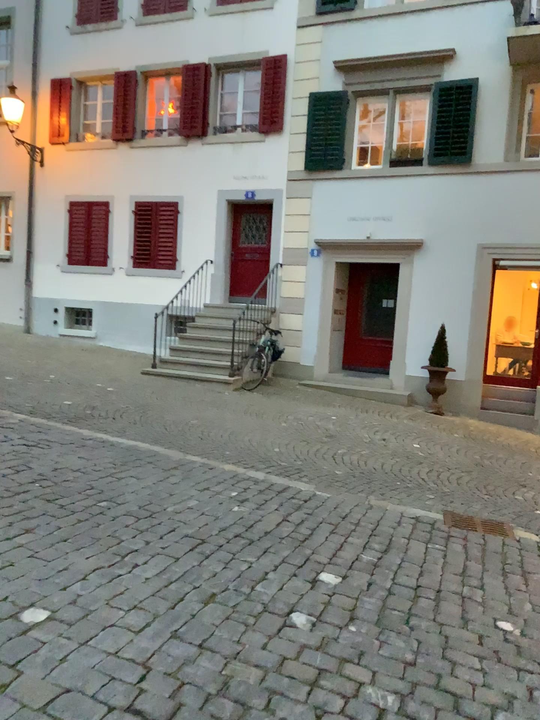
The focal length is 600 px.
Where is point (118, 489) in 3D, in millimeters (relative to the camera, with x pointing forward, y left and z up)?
(4391, 1110, -1010)

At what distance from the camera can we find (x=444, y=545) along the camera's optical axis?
13.8ft

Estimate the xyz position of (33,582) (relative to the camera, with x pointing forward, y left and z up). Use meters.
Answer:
(2.79, 1.10, -1.08)

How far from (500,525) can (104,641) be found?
11.4ft

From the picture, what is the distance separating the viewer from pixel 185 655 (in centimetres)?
236

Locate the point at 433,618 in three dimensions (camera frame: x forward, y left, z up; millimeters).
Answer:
(3012, -829, -1346)

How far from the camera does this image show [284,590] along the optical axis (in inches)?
122

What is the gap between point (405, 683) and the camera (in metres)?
2.40

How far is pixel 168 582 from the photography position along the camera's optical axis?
300 centimetres

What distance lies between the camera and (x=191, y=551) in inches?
136

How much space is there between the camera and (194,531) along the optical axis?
3.79 meters

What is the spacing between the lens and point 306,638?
2629 mm

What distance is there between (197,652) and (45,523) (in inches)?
61.1

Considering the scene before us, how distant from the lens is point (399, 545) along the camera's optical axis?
4090 mm
